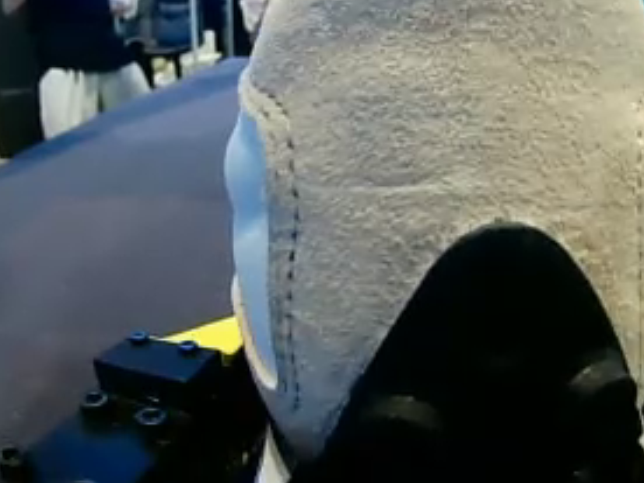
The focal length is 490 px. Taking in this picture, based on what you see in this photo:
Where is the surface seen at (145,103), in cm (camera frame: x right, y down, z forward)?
(-22.3, -15.4, 56.3)

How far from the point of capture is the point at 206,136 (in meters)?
0.40

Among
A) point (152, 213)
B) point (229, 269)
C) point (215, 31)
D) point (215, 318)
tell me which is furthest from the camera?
point (215, 31)

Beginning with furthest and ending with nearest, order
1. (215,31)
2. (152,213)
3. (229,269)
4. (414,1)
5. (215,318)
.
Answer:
(215,31), (152,213), (229,269), (215,318), (414,1)

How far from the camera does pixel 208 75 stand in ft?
2.40

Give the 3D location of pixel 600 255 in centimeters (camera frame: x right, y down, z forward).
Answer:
(3.5, 0.3, 5.6)

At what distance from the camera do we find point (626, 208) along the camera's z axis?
0.182ft

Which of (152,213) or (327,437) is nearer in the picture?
(327,437)

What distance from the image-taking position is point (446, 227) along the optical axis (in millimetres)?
57

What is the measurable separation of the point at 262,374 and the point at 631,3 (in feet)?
0.25

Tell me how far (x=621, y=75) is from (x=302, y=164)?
0.04 meters

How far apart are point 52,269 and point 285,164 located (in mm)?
200

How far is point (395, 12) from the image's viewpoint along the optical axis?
56mm

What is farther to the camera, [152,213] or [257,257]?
[152,213]

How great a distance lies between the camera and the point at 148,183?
30.8 centimetres

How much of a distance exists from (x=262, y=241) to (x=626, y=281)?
50mm

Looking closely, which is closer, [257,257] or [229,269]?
[257,257]

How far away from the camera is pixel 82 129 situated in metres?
0.47

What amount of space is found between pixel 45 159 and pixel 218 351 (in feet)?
1.22

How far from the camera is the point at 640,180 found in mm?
55

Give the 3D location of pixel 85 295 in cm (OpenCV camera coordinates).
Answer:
(-10.3, 2.7, 19.4)

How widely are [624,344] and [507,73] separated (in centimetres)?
4.1

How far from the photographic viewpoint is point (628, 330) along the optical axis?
58mm
